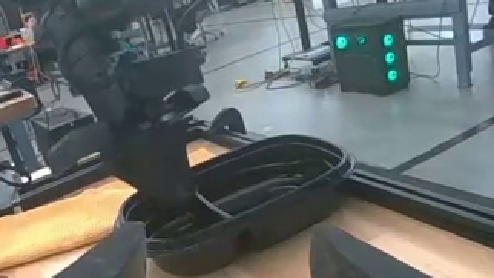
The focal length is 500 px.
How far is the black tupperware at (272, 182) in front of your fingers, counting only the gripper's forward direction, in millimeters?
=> Approximately 413 millimetres.
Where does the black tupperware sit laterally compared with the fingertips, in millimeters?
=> 85 millimetres right.
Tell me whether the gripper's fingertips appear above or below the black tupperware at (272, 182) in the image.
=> Below.
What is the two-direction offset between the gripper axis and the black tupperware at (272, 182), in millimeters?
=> 85 millimetres right and 146 millimetres down.
